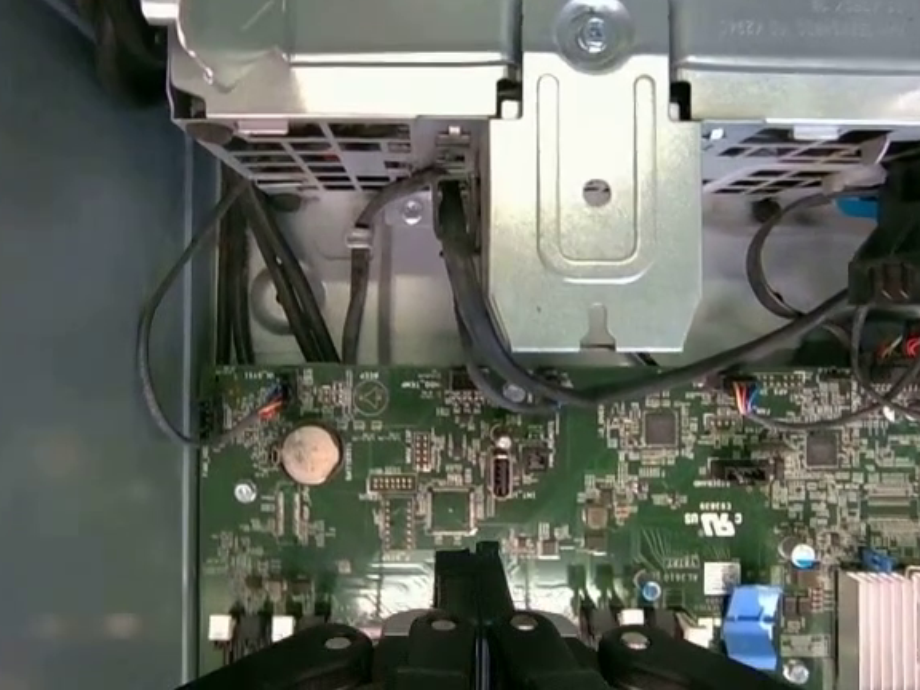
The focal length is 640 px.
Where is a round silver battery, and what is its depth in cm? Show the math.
Position in the image: (310, 451)
Opposite edges: (288, 475), (333, 430)
Size in pixels = √((333 − 288)² + (475 − 430)²) = 64 px
Real size ≈ 2.2 cm
Depth = focal length × real size ÷ size in pixels = 640 × 2.2 ÷ 64 = 22.0 cm
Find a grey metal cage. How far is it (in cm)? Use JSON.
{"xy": [596, 165], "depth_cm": 14.2}
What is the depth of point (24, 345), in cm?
13.1
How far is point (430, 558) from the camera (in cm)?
22.2
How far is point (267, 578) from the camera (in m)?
0.222
